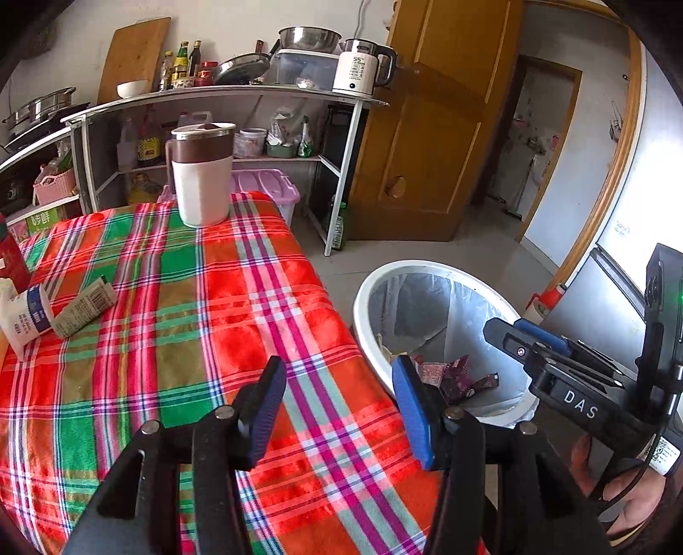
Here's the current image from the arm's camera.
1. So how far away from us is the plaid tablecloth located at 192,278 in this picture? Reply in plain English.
That's 241 mm.
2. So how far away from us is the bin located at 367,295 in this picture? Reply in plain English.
That's 271 mm.
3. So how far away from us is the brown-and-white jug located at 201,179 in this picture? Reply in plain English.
That's 267 mm.
